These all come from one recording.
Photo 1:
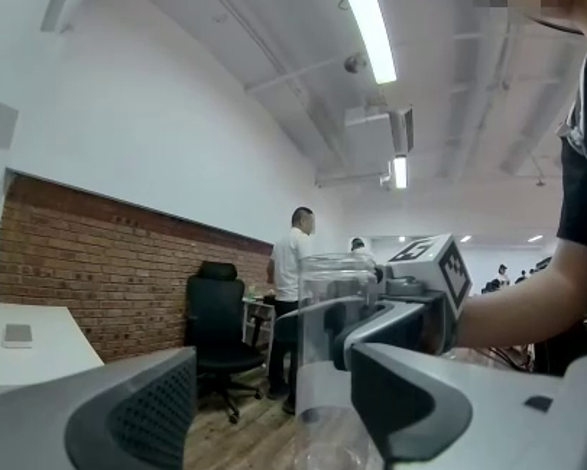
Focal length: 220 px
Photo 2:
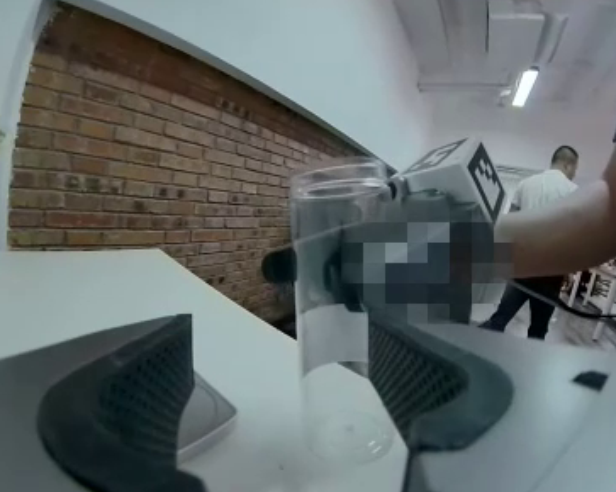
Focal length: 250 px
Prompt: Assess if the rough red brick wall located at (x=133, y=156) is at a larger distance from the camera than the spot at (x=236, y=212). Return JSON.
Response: {"answer": false}

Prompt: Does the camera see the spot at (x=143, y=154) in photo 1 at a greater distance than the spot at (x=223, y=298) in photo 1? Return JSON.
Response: {"answer": false}

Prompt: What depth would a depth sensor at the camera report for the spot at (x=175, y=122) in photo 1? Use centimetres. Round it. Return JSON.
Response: {"answer_cm": 144}

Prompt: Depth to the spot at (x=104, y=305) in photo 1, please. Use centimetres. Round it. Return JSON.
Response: {"answer_cm": 106}

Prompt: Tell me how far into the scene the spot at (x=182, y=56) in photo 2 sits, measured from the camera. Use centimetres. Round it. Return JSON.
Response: {"answer_cm": 67}

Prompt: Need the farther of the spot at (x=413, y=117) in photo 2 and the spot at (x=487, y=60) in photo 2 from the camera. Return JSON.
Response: {"answer": "spot at (x=413, y=117) in photo 2"}

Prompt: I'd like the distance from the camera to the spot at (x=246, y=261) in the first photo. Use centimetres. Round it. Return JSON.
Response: {"answer_cm": 240}

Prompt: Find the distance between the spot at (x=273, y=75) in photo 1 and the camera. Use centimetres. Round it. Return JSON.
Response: {"answer_cm": 204}

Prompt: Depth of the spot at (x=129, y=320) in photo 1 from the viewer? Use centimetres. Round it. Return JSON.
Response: {"answer_cm": 120}

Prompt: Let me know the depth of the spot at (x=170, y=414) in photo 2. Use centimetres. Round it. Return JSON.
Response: {"answer_cm": 8}

